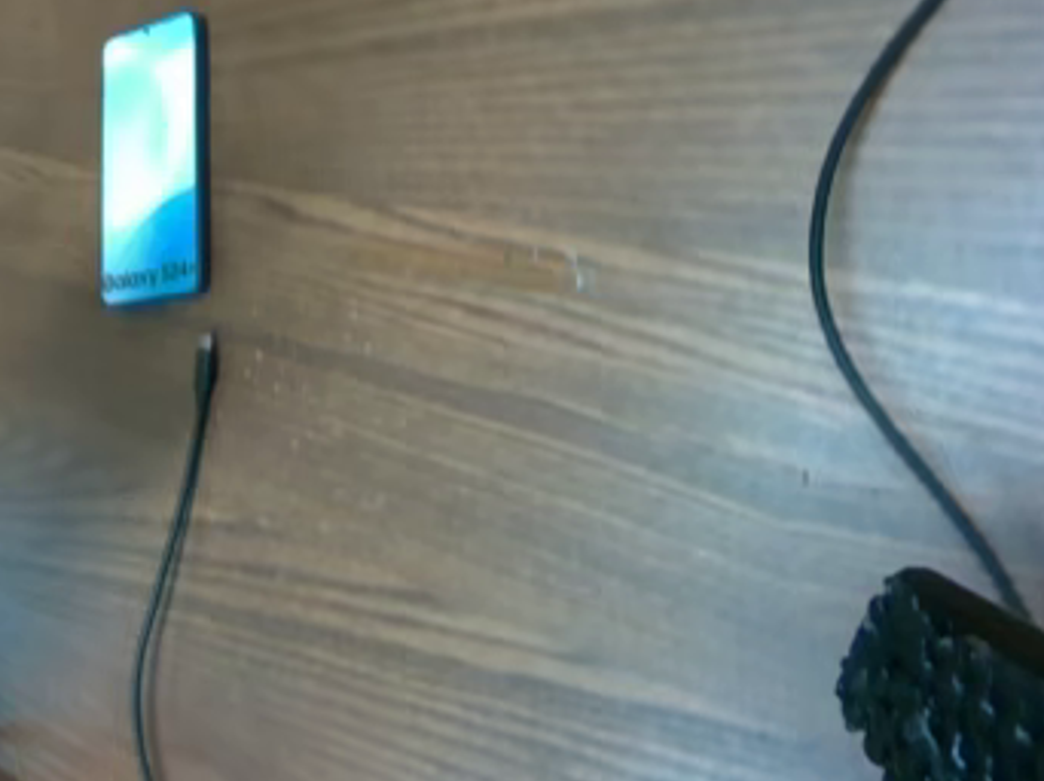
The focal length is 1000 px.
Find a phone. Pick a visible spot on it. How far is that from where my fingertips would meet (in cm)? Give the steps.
Where the fingertips would meet: pixel (395, 615), depth ≈ 9.5 cm
Phone: pixel (151, 56), depth ≈ 55.5 cm
Ahead = object depth - fingertip depth = 55.5 - 9.5 = 46.0 cm
Right of the fingertips ≈ -13.7 cm
Down from the fingertips ≈ -14.4 cm
Distance = √(ahead² + right² + down²) = √(46.0² + (-13.7)² + (-14.4)²) = 50.1 cm
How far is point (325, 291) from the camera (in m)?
0.478
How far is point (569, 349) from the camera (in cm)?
40.7
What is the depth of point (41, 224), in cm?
59.9
